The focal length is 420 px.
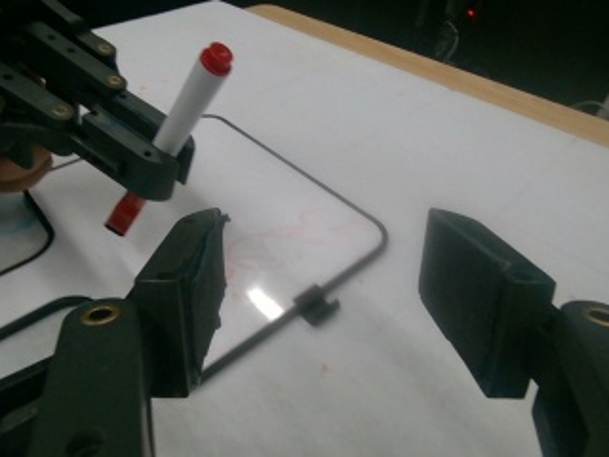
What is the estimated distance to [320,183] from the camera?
0.290 m

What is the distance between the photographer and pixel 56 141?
15.3cm

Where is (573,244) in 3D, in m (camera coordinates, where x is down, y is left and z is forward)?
(0.010, -0.168, 0.262)

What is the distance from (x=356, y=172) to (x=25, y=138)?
0.697 feet

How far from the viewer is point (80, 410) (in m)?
0.048

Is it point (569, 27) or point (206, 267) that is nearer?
point (206, 267)

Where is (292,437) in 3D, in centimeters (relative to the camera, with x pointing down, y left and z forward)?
(8.6, 0.5, 16.9)

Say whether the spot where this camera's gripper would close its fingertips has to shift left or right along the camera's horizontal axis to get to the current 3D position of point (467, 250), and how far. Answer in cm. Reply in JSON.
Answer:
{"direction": "right", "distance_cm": 2.9}

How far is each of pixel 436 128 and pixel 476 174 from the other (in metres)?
0.066

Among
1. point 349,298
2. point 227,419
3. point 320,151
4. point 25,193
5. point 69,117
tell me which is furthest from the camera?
point 320,151

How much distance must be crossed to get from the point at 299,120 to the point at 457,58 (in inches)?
70.04

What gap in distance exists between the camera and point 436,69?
0.496 meters

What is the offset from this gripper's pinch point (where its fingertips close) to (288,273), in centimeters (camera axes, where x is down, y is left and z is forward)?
(1.8, 1.4, 11.5)

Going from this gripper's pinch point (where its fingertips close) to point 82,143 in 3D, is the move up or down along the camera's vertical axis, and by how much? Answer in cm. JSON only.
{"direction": "up", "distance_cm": 3.9}

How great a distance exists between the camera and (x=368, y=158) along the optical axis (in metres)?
0.320

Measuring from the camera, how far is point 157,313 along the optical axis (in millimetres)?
68

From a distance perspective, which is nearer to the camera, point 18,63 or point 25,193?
point 18,63

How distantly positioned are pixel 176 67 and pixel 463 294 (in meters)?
0.423

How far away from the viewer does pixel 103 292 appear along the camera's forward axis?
212 millimetres

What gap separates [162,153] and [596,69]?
1728 millimetres

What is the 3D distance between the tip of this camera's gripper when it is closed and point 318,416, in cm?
9.7

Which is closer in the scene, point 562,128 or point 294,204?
point 294,204

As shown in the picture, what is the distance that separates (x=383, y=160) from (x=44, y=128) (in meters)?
0.232

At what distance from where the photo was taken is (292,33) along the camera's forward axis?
1.689 ft

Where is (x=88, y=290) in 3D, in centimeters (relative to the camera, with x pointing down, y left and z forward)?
(3.2, 11.3, 21.2)

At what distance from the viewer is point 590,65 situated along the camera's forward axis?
144.5 cm

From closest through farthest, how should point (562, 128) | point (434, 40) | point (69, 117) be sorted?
point (69, 117) < point (562, 128) < point (434, 40)
